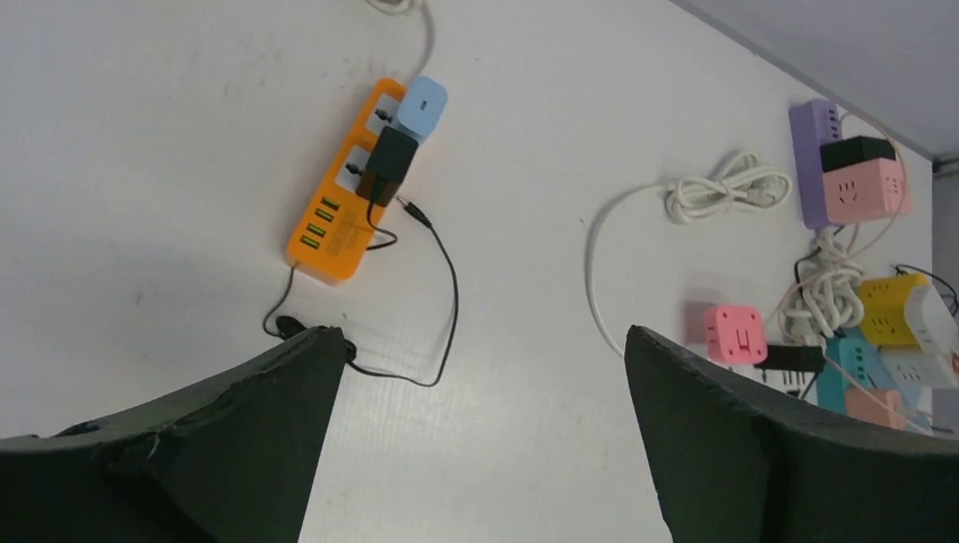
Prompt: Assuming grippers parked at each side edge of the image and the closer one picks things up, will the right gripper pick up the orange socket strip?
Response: no

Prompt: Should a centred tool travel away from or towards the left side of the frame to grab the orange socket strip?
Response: towards

